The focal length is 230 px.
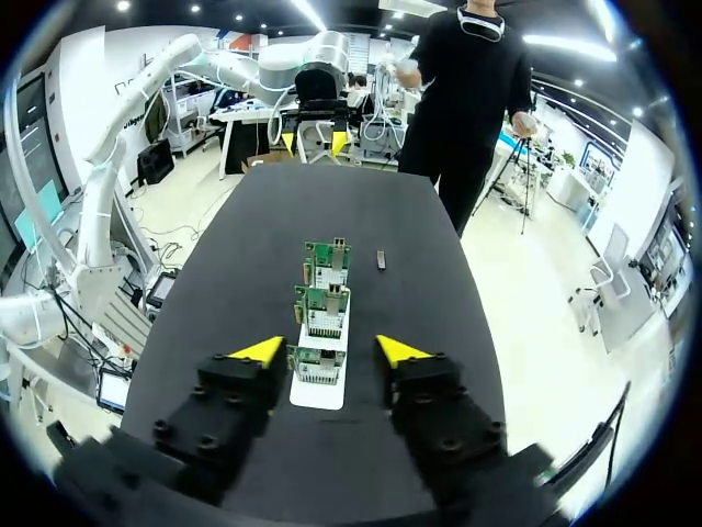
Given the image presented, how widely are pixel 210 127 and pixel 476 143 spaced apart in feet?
12.04

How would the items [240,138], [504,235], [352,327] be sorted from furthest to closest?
[240,138], [504,235], [352,327]

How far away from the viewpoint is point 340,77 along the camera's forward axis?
1.069 feet

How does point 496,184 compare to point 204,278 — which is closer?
point 204,278

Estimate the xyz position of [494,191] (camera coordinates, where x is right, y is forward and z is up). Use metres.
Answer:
(2.086, 2.511, 0.875)

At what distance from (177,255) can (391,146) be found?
2403 millimetres

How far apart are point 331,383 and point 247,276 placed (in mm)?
274

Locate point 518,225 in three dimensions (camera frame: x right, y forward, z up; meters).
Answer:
(2.061, 2.055, 0.359)

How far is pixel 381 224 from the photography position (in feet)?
1.91

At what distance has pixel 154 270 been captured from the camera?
1.31m

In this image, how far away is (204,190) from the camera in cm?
213.6

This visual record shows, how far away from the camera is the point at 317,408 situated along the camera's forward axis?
288 millimetres

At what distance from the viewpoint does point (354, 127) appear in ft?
8.29

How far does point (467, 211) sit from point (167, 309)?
49.41 inches

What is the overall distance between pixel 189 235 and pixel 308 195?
1.53 m

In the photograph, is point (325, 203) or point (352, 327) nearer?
point (352, 327)

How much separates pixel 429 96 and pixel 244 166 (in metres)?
2.09

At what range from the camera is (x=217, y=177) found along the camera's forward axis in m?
2.33

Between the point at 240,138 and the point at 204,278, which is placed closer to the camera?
the point at 204,278

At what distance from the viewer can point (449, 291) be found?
0.44 metres

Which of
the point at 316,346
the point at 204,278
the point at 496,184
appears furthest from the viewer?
the point at 496,184

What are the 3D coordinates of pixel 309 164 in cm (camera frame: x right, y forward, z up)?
(-10.5, 80.6, 34.2)

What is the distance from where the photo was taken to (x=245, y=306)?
1.324 ft
